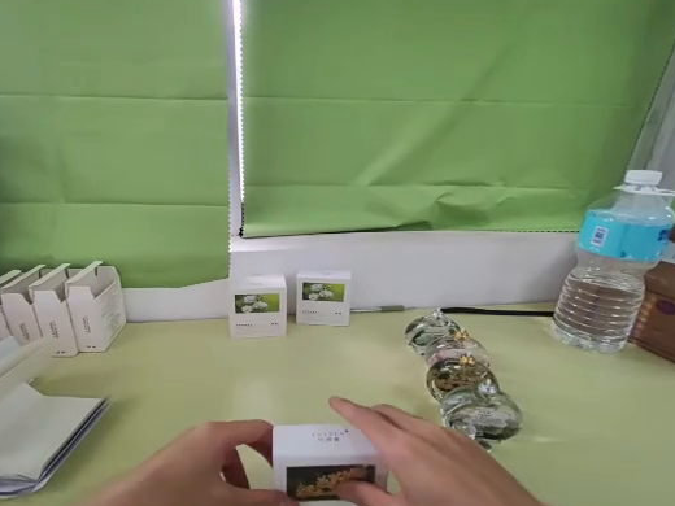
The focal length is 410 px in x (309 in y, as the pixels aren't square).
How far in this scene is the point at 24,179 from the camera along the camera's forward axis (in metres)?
0.506

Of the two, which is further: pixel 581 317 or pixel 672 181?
pixel 672 181

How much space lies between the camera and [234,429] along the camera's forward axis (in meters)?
0.310

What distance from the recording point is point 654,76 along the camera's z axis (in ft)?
2.152

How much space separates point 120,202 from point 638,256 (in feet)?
2.196

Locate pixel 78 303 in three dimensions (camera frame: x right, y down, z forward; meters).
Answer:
(-0.326, 0.083, 0.493)

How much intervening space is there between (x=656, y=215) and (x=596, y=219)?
6.1cm

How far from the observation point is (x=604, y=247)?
53.4cm

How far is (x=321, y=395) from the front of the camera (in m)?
0.484

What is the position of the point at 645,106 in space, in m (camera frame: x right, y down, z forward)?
(0.507, -0.326, 0.688)

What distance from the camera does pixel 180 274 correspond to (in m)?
0.577

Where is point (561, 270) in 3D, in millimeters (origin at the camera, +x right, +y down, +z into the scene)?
(360, 32, 710)

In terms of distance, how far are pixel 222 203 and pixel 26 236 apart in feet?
0.924

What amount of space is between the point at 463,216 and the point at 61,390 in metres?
0.676

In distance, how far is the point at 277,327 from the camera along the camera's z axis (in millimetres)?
590

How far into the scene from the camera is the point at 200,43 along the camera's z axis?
1.451 feet

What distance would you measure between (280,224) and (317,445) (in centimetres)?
41.7

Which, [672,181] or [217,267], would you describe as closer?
[217,267]

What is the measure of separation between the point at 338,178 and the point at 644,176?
0.395 metres

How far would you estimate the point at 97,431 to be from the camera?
0.421 metres
